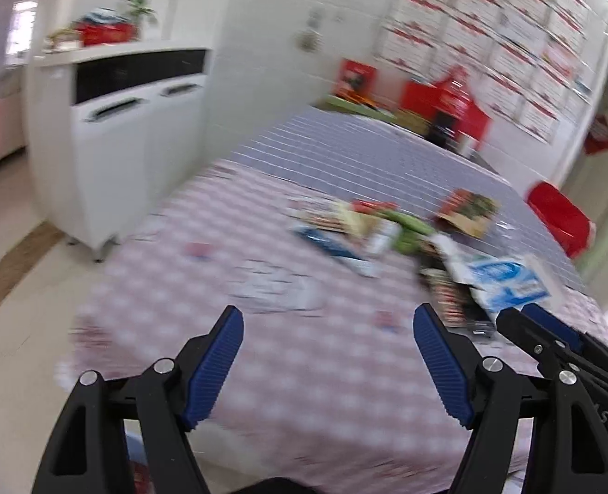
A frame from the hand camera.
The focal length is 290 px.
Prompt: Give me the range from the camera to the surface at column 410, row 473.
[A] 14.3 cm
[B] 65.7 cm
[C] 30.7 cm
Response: A

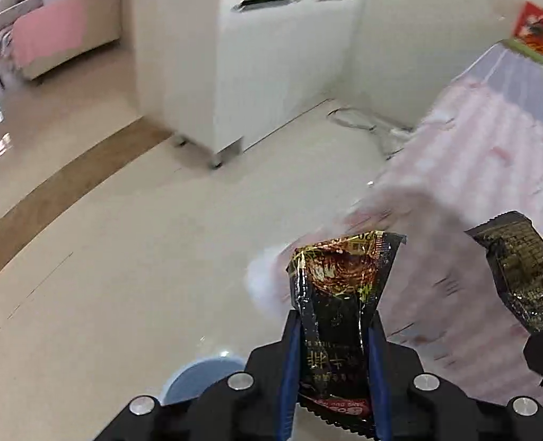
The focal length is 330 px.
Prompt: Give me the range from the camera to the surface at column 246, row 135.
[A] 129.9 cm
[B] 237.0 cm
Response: A

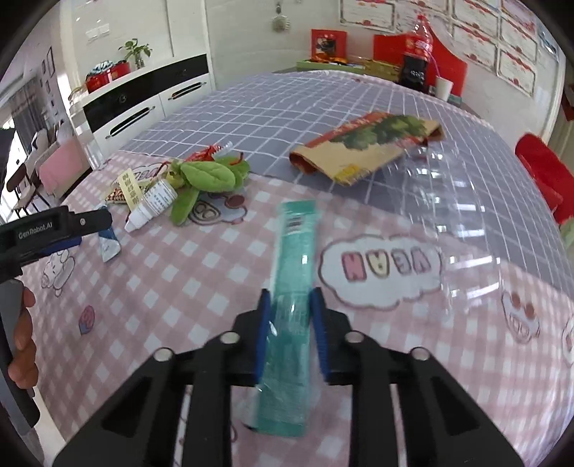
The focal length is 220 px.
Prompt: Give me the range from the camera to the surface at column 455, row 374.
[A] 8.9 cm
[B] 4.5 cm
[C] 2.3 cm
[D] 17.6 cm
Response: A

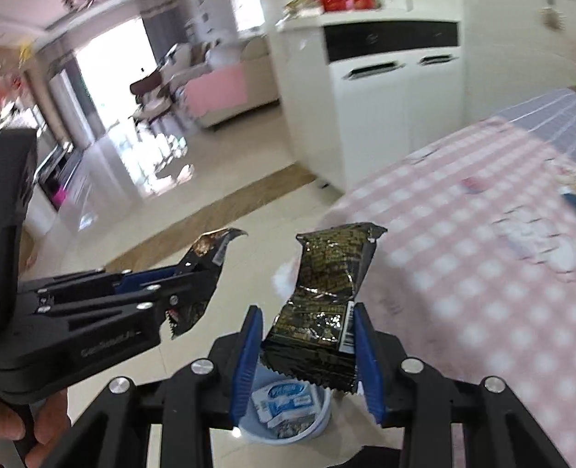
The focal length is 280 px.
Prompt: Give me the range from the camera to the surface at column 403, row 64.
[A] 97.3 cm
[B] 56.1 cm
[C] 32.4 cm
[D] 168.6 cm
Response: A

